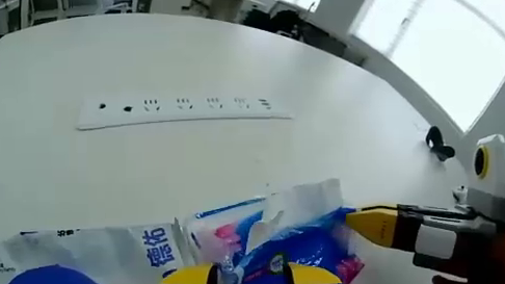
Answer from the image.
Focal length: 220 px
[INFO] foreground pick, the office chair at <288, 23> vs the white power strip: white power strip
